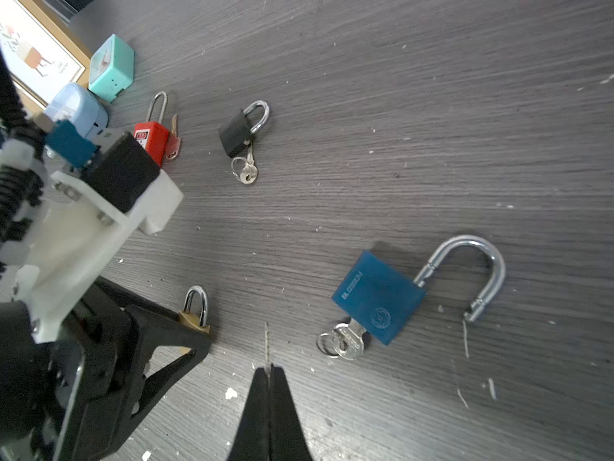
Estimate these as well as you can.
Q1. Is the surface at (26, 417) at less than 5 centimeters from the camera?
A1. No.

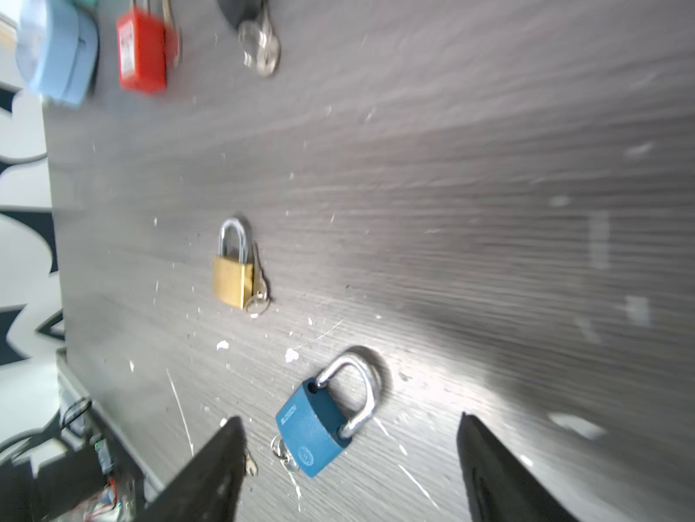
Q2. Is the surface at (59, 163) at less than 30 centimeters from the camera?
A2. No.

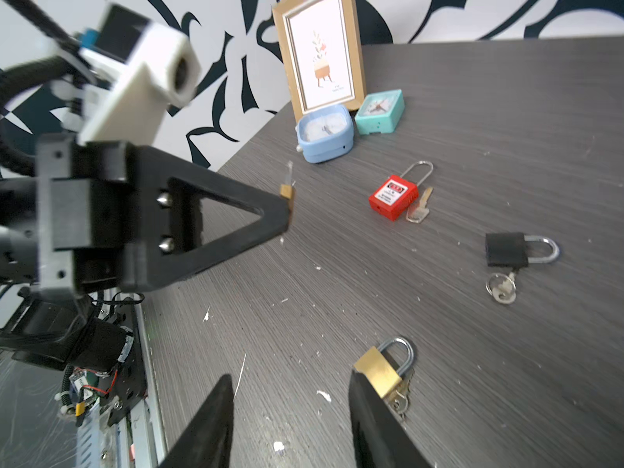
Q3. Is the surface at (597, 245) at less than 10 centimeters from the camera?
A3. No.

